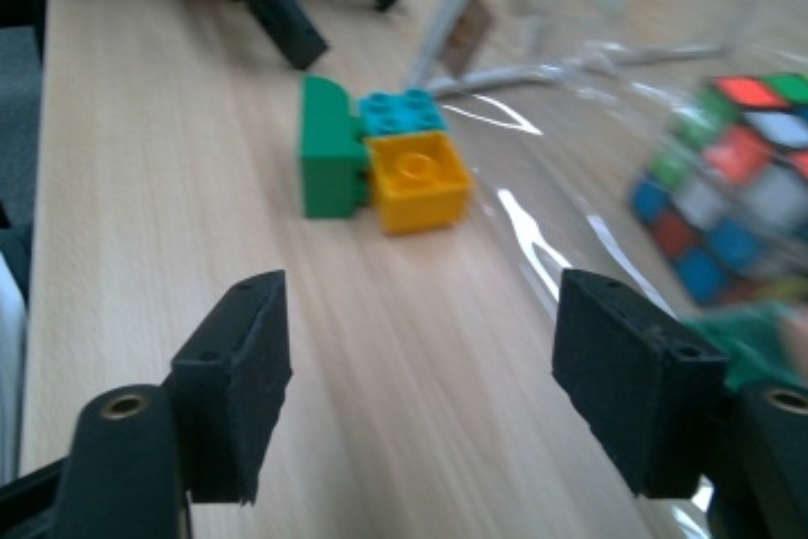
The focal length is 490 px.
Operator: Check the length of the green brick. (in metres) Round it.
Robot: Roughly 0.05 m
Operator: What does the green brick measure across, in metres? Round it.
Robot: Roughly 0.02 m
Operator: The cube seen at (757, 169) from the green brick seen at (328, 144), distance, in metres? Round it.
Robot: Roughly 0.13 m
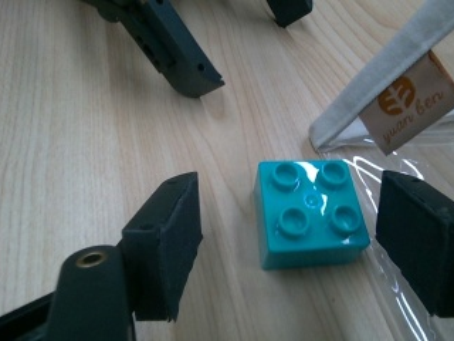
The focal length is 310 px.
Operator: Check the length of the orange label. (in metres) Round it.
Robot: Roughly 0.03 m
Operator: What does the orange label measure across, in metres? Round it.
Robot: Roughly 0.02 m
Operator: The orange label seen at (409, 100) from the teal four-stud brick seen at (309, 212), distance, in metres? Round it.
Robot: Roughly 0.05 m
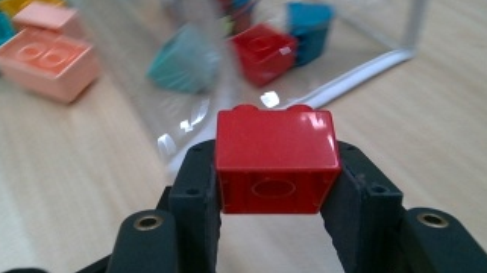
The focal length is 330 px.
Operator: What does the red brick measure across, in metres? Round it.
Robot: Roughly 0.03 m
